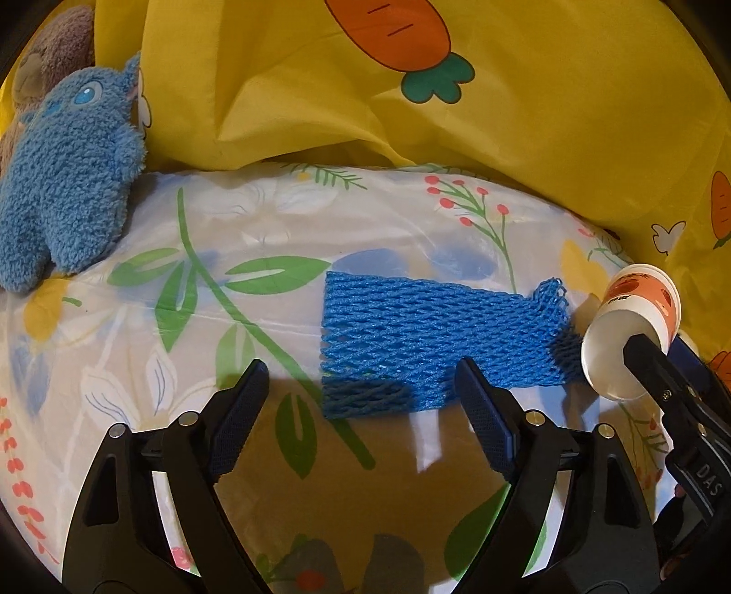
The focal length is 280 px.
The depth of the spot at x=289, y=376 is 5 inches.
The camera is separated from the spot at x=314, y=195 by 8 inches.
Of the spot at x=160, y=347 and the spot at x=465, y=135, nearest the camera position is the spot at x=160, y=347.
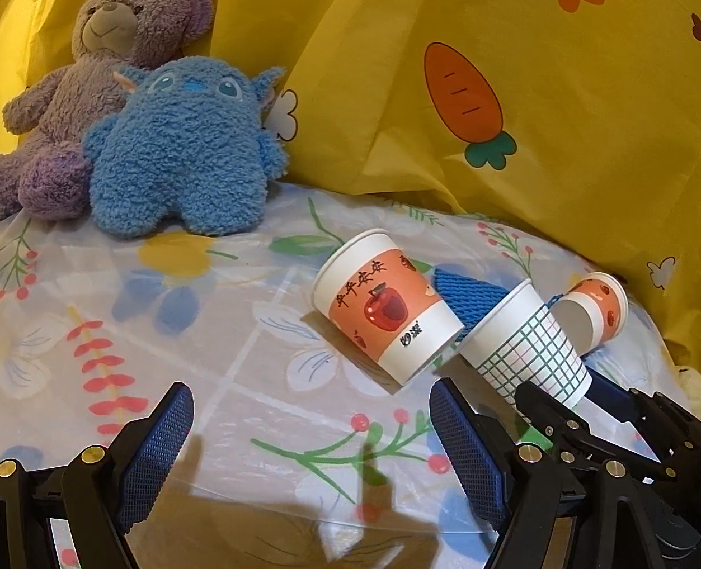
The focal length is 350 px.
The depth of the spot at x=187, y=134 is 10 inches.
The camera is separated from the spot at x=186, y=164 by 10 inches.
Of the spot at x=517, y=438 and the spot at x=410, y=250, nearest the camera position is the spot at x=517, y=438.
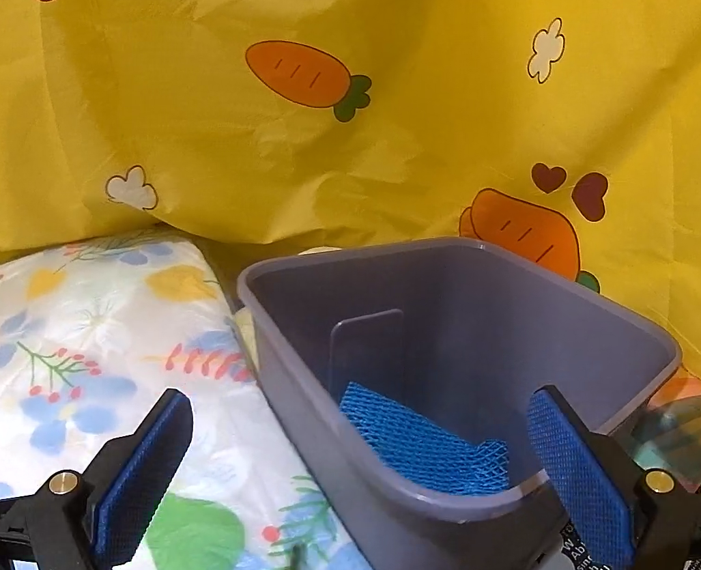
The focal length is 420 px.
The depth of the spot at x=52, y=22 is 11 inches.
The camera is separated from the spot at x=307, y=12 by 17 inches.
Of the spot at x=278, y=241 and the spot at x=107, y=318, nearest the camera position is the spot at x=107, y=318.
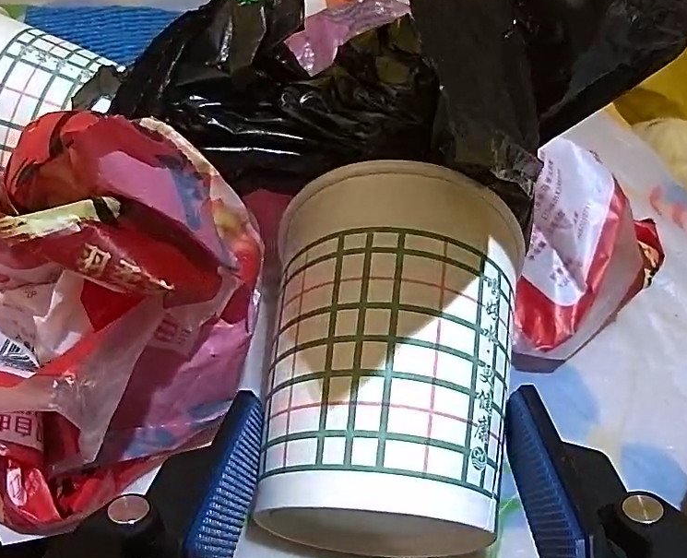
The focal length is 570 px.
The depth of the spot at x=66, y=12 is 11 inches.
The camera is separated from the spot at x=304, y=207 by 5 inches.
